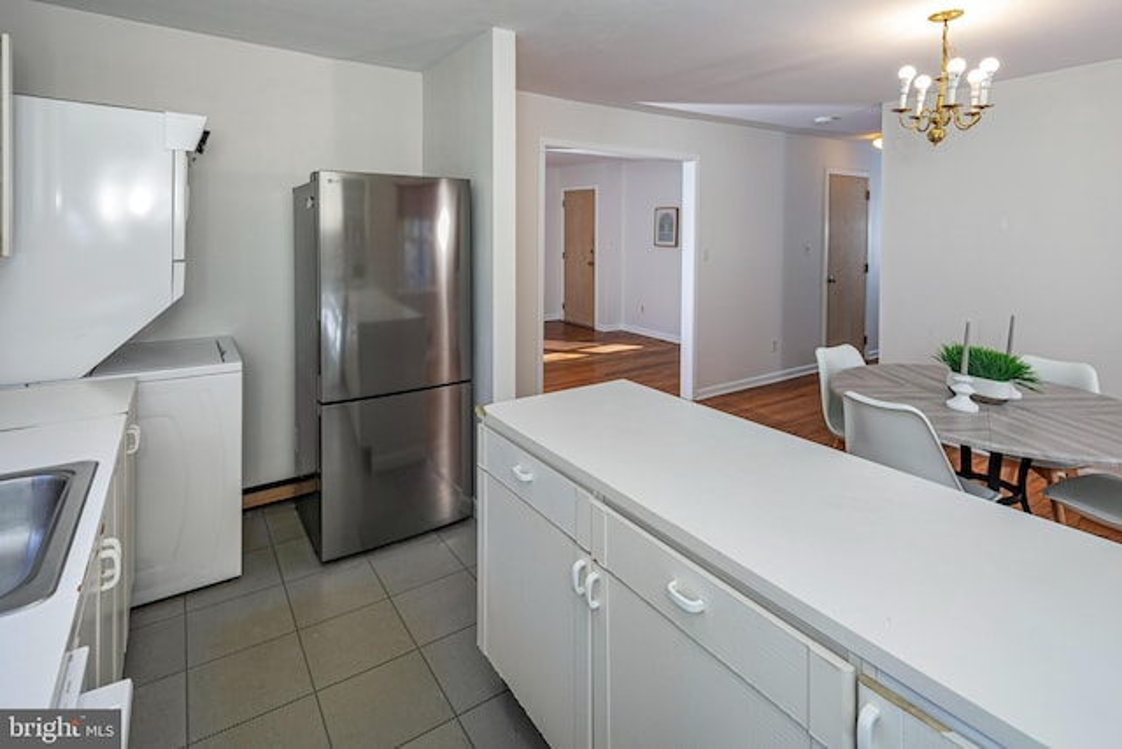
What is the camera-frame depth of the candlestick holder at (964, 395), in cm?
219.1
